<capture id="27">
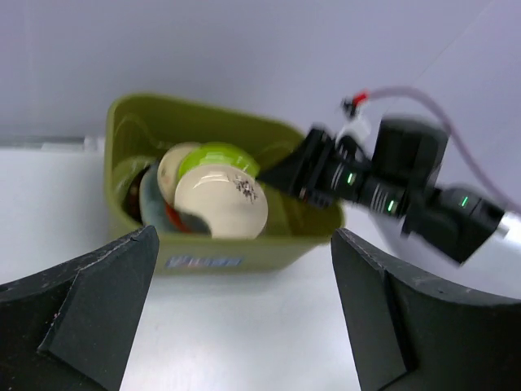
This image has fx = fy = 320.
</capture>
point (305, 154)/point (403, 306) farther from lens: point (305, 154)
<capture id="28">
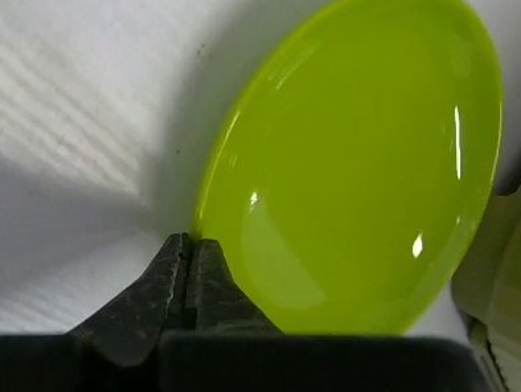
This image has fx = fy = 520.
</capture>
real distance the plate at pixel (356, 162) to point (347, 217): 2.3 cm
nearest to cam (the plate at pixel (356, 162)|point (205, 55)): point (205, 55)
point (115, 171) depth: 14.3 cm
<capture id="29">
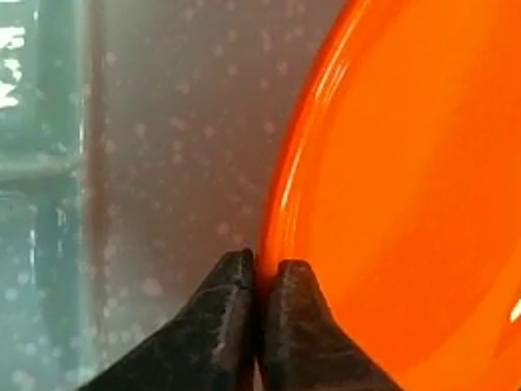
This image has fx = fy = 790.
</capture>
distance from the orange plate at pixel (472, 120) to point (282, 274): 8.5 cm
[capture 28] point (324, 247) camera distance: 20.7 cm
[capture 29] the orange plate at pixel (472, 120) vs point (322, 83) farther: the orange plate at pixel (472, 120)
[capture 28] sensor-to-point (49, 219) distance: 13.4 cm
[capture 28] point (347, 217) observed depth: 21.1 cm
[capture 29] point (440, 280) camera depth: 20.1 cm
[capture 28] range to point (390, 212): 22.9 cm
